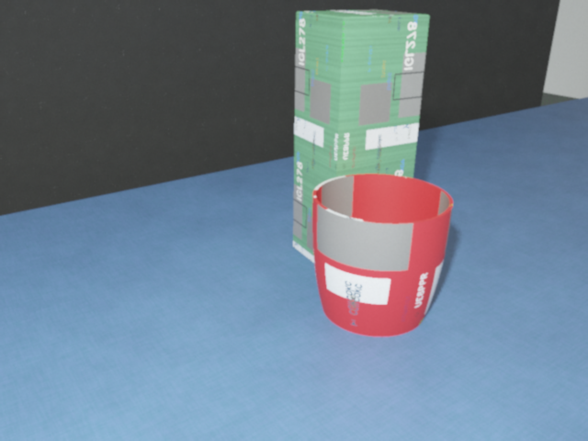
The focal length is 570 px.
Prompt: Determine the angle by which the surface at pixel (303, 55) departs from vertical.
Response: 0 degrees.

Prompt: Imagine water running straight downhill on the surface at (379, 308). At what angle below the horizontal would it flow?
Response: 81 degrees.

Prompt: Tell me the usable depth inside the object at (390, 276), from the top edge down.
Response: 0.080m.

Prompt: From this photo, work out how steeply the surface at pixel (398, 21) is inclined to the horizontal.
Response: 89 degrees.

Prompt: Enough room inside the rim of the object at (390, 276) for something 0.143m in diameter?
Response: No.

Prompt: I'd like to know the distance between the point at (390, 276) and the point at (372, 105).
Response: 0.127m.

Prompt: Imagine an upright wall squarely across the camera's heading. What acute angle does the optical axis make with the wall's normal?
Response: 23 degrees.

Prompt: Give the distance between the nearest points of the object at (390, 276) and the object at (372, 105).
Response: 0.005m.

